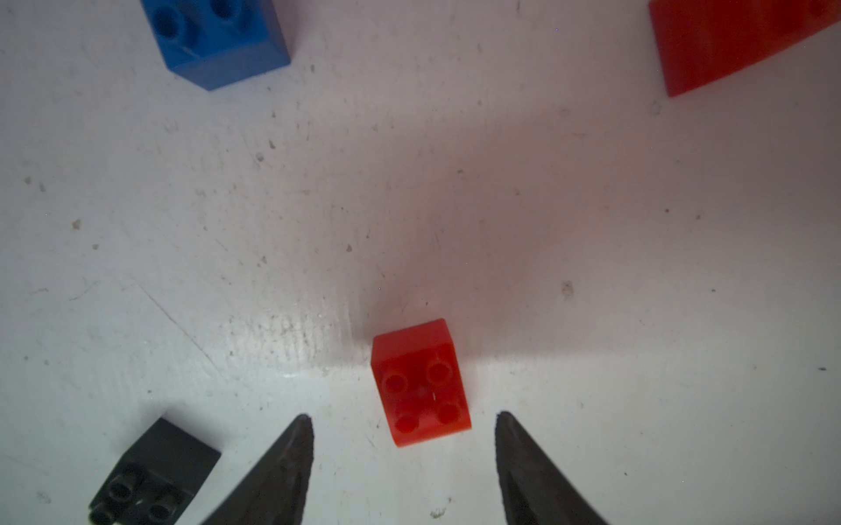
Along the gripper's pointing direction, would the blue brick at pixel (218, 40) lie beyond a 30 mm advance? Yes
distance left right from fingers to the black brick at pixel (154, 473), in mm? 102 left
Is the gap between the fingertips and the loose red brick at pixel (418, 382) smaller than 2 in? Yes
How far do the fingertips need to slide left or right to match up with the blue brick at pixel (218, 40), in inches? 2 left
